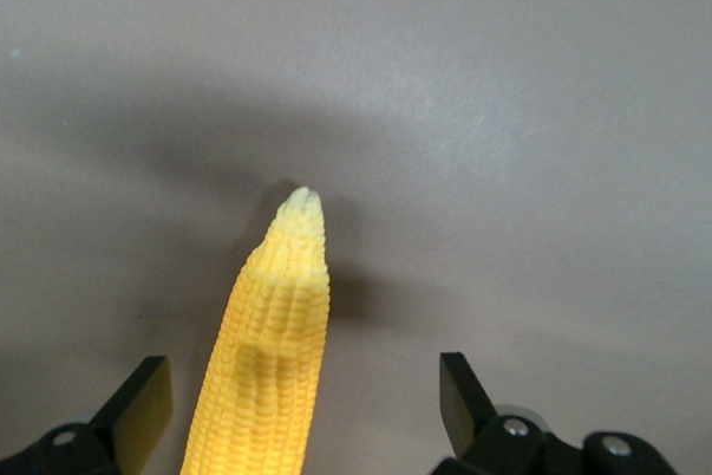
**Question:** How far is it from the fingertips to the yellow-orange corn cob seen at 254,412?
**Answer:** The distance from the fingertips to the yellow-orange corn cob seen at 254,412 is 0.029 metres.

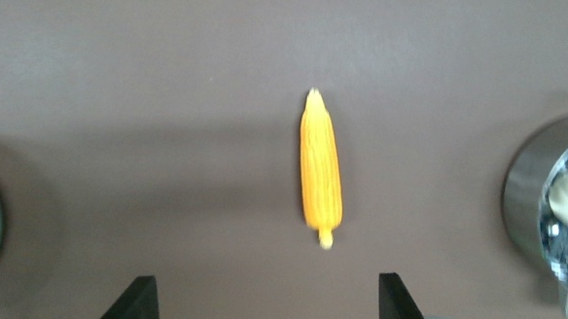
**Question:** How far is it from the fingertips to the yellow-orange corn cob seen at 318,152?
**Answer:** The distance from the fingertips to the yellow-orange corn cob seen at 318,152 is 0.318 metres.

